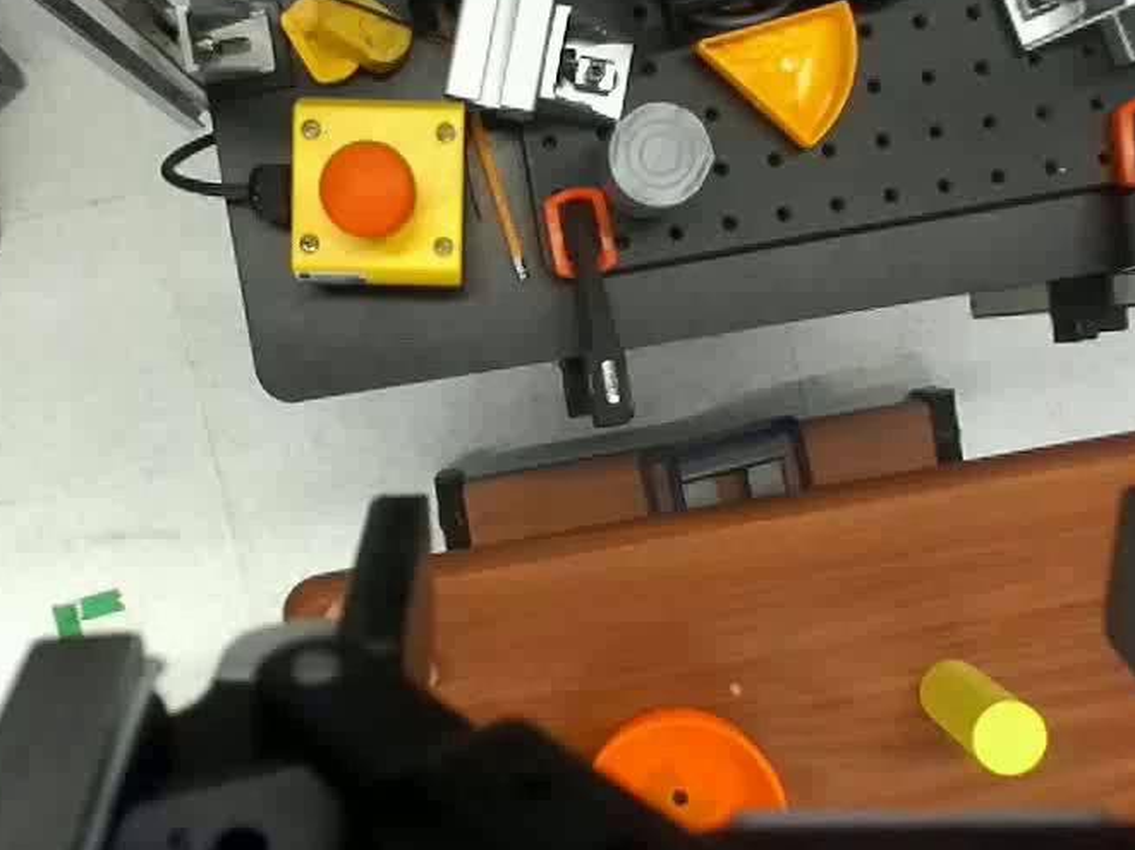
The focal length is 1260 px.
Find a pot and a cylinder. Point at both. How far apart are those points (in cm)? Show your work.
Pot: pixel (691, 765), depth ≈ 56.0 cm
Cylinder: pixel (988, 720), depth ≈ 51.3 cm
Gap in the image plane ≈ 12.0 cm
Depth gap = 56.0 − 51.3 = 4.7 cm
Distance = √(gap in the image plane² + depth gap²) = √(12.0² + 4.7²) = 12.9 cm
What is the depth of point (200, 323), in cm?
135.2
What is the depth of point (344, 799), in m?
0.107
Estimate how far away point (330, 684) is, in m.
0.112
